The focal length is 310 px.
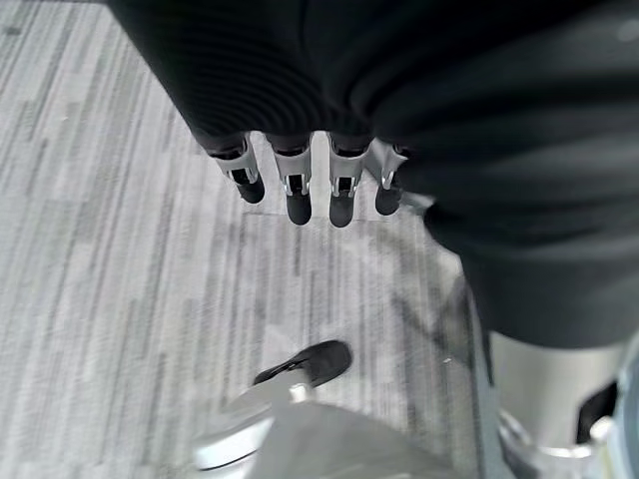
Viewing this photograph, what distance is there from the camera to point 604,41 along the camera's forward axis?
4.3cm

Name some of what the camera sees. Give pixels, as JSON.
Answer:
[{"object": "striped floor", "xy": [110, 249]}]

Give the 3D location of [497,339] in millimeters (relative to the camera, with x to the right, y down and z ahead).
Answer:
(55, 27, 101)

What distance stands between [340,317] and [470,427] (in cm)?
29.0

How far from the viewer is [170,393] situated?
0.554 metres

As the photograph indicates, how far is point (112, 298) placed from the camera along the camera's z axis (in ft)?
1.903

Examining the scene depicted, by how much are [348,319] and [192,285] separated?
11.93 inches

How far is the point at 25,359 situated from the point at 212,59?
0.731 m

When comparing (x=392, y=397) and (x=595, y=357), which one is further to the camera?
(x=392, y=397)

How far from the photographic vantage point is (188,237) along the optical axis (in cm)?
61.5

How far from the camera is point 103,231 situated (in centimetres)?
60.4

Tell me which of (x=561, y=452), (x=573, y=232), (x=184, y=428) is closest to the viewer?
(x=573, y=232)

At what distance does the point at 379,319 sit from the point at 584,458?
470 mm

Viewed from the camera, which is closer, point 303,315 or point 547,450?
point 547,450

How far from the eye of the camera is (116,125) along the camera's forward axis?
668mm

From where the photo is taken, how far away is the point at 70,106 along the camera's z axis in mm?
670

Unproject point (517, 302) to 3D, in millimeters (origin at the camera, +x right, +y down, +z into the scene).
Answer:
(52, 13, 85)

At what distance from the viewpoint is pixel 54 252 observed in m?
0.596
